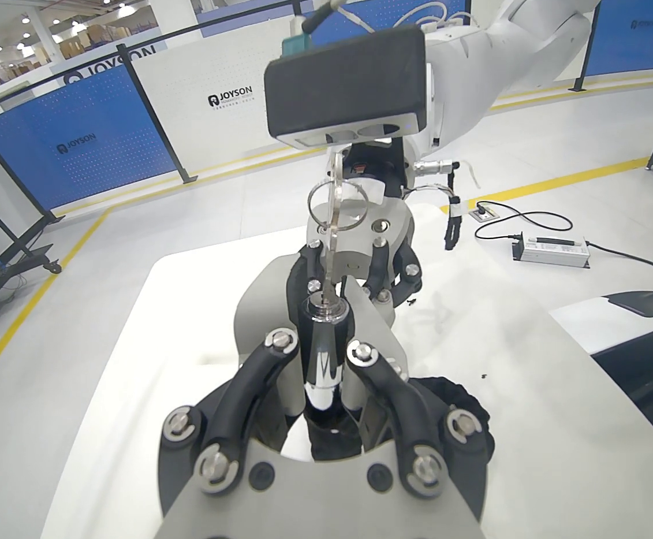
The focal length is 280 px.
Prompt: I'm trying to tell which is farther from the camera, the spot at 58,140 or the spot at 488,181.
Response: the spot at 58,140

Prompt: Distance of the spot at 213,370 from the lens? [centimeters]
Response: about 30 cm

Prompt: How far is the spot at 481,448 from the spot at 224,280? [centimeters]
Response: about 47 cm

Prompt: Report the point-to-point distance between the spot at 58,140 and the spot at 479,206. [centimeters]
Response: about 345 cm

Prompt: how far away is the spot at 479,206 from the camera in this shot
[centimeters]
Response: about 155 cm

